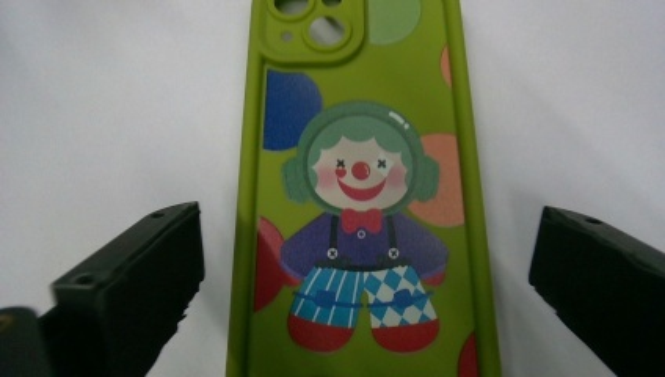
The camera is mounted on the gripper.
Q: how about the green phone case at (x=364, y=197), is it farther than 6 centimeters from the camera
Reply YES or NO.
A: YES.
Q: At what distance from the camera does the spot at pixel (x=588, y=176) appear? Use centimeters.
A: Approx. 11.3 centimeters.
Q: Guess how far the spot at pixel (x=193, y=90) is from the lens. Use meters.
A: Approx. 0.127 meters.
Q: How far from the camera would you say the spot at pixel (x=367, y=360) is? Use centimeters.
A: Approx. 9.2 centimeters.
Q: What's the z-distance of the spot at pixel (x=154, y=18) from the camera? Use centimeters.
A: Approx. 13.6 centimeters.
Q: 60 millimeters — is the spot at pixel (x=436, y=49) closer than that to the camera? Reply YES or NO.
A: NO.
